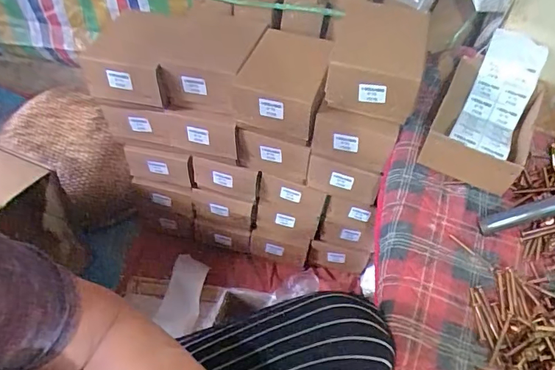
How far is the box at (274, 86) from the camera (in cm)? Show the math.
Opposite edges: (296, 34), (267, 132)
Real size ≈ 17.6 cm
Apparent size = √((296 − 267)² + (132 − 34)²) = 102 px
Focal length ≈ 440 px
Distance = focal length × real size ÷ apparent size = 440 × 17.6 ÷ 102 = 75.9 cm
